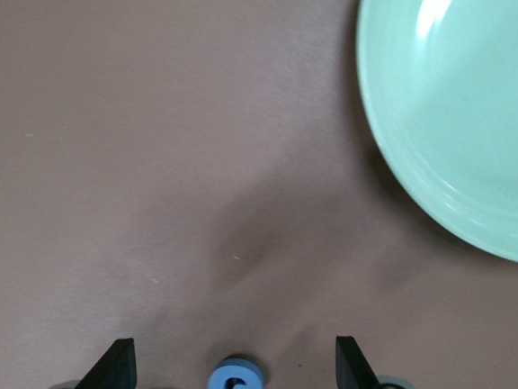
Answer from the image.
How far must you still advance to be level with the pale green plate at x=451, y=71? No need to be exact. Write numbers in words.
Two centimetres
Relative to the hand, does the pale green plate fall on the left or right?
Right
